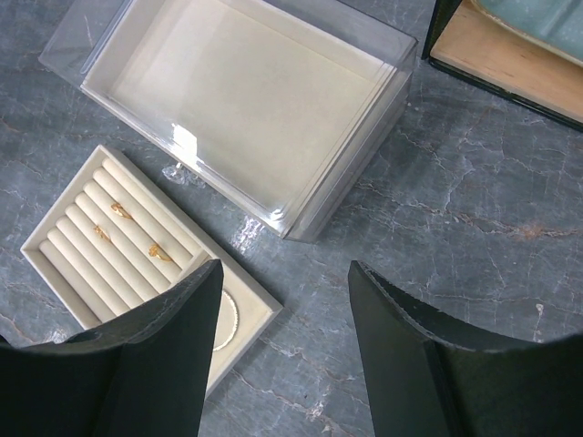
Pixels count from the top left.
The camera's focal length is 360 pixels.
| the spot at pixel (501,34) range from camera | 269 mm |
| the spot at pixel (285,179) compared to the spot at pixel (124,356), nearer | The spot at pixel (124,356) |
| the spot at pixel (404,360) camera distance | 81 mm |
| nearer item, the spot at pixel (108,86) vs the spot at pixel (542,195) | The spot at pixel (542,195) |
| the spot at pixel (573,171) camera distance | 262 mm |
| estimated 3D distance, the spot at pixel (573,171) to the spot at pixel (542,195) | 27 mm |
